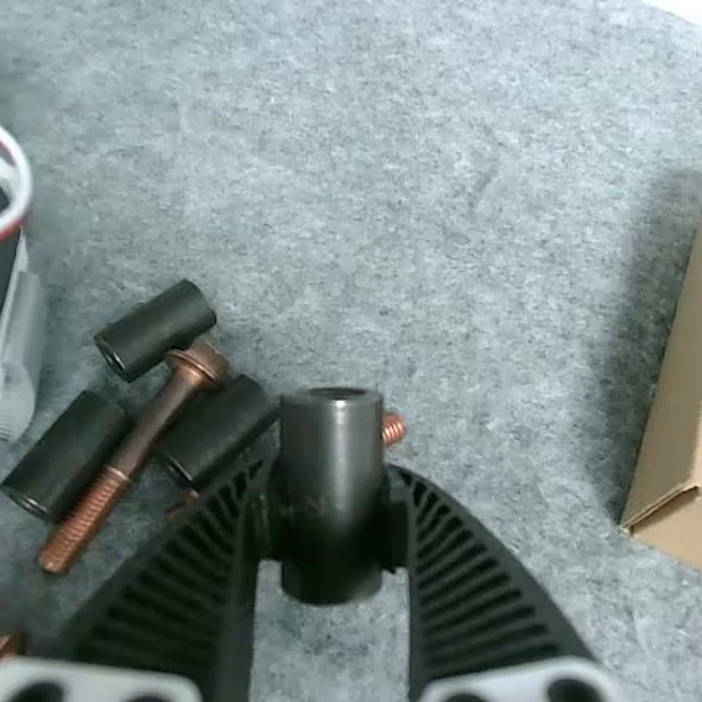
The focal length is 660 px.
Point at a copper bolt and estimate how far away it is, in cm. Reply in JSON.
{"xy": [199, 366], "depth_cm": 18.9}
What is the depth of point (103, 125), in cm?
25.4
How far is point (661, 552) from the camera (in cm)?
19.5
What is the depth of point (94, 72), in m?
0.269
